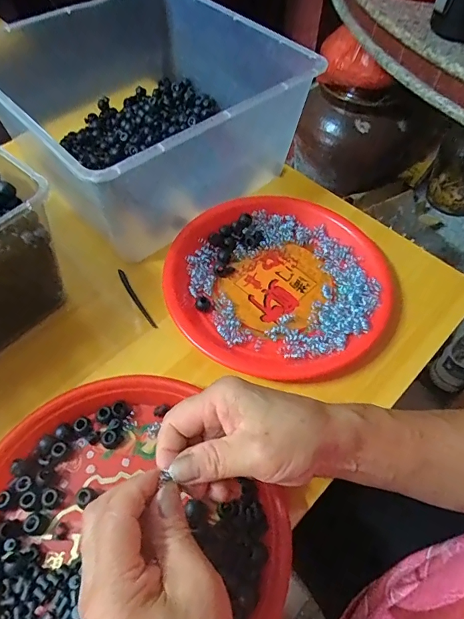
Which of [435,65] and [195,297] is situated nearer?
[195,297]

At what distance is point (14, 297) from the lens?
379mm

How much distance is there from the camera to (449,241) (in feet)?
3.718

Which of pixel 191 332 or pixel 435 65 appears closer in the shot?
pixel 191 332

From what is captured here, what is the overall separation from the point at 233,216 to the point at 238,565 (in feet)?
1.136

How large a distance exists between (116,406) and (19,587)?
0.141 meters

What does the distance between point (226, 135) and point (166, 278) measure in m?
0.216

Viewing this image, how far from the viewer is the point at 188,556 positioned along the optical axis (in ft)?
0.717

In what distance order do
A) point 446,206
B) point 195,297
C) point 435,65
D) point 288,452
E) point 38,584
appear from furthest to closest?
point 446,206
point 435,65
point 195,297
point 38,584
point 288,452

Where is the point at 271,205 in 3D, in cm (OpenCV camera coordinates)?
(4.7, -12.3, 49.9)

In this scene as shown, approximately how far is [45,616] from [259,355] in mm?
256

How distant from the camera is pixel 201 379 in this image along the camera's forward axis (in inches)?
16.22

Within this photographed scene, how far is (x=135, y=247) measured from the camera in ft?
1.603

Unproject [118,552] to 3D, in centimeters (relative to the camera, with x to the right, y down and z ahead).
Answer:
(-5.5, 11.8, 20.6)

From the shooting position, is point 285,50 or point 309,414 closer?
point 309,414

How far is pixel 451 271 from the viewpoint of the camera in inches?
18.70

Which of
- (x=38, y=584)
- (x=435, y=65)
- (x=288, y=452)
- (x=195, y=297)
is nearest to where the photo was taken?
(x=288, y=452)

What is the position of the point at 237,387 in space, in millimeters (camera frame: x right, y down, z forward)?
(3, 47, 258)

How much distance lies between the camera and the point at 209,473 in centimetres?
24.7

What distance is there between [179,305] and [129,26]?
0.428 m

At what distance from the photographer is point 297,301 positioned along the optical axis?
0.446 meters

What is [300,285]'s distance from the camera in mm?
457

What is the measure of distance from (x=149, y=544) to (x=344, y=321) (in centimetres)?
27.1
